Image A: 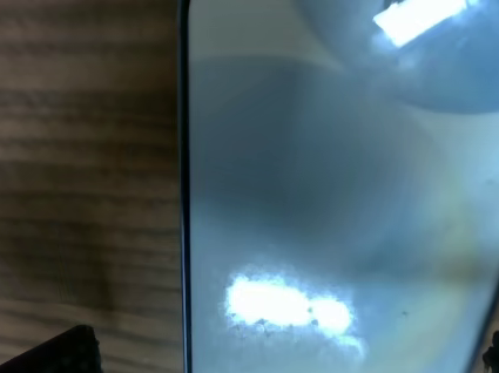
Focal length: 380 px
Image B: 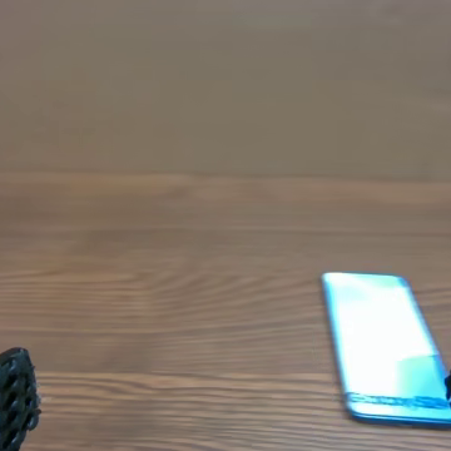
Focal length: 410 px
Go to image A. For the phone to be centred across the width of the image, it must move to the left.
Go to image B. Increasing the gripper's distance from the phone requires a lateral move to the left.
